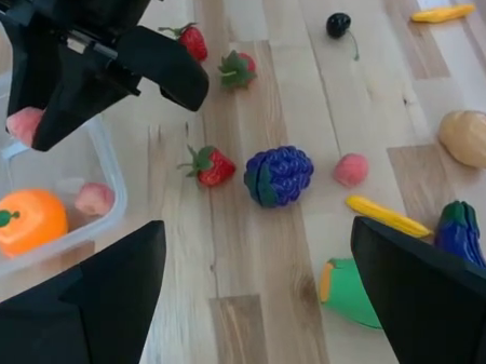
How far apart are the jaw tips and the small pink ball at <349, 174>, in centimetres? Roughly is fine. 21 centimeters
How far must you still advance to be level with the toy orange at <28, 221>, in centimetres? Roughly is fine. 12 centimeters
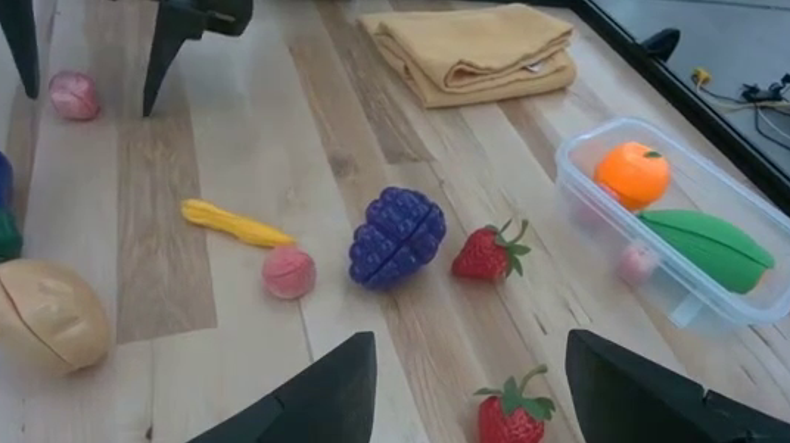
How far apart are the jaw tips and the strawberry at <512, 415>, in centimetres? Roughly is fine. 13 centimeters
How far must you still advance to be level with the orange fruit at <634, 169>, in centimetres? Roughly is fine. 26 centimeters
